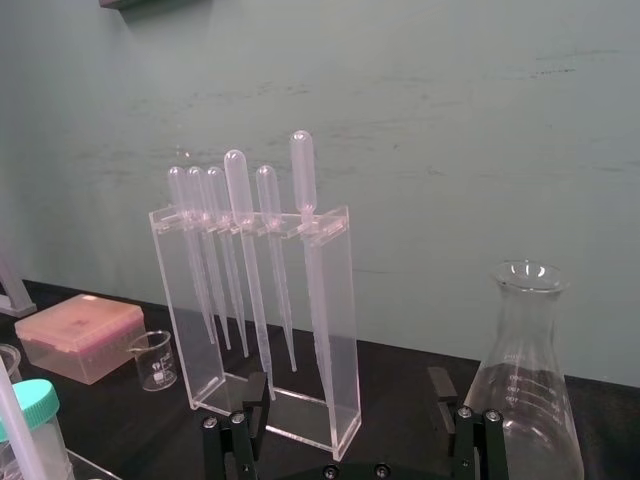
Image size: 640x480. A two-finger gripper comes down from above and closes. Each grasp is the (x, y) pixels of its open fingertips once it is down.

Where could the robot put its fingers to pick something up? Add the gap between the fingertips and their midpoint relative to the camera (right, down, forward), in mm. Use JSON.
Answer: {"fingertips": [[125, 376], [186, 355]], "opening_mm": 61, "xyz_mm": [-174, 125, 408]}

